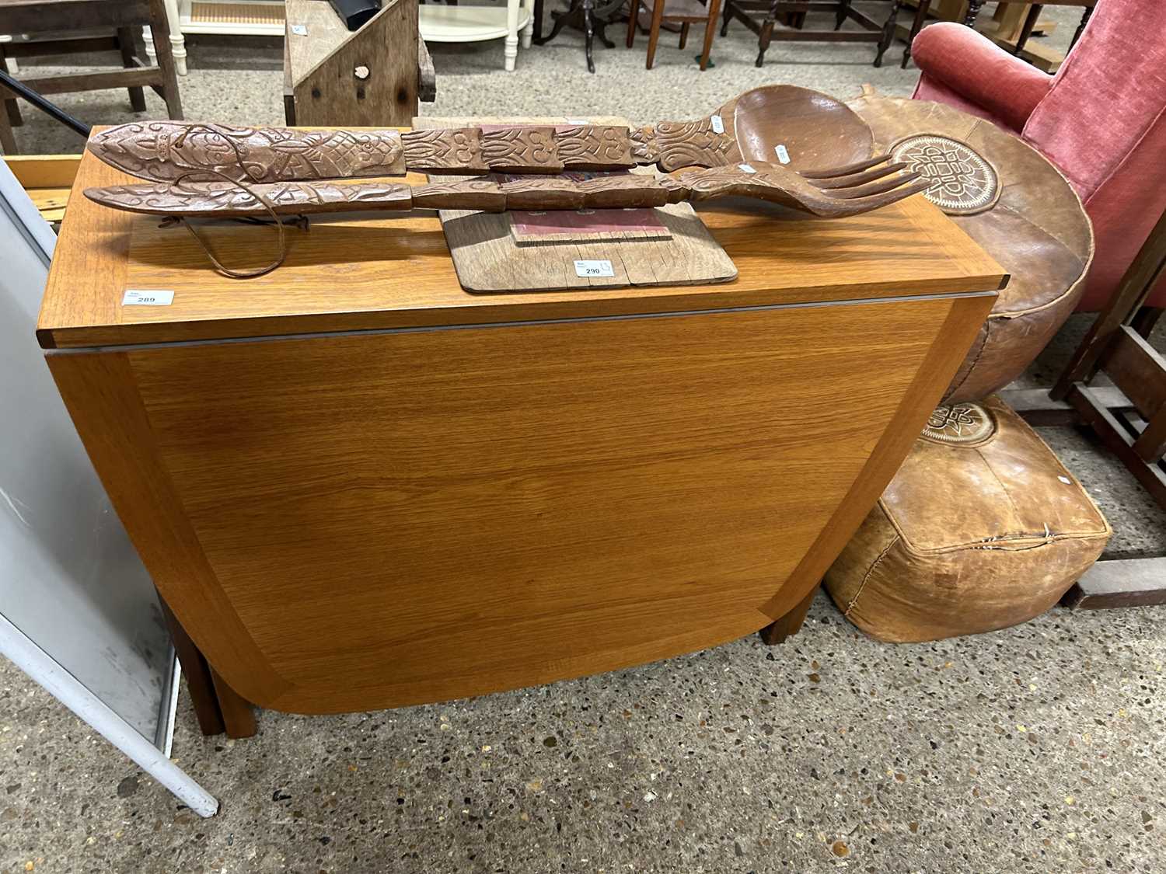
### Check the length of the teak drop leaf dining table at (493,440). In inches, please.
33.3 in.

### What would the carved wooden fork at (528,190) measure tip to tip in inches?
31.2 in.

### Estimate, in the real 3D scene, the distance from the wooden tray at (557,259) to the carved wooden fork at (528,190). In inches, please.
2.9 in.

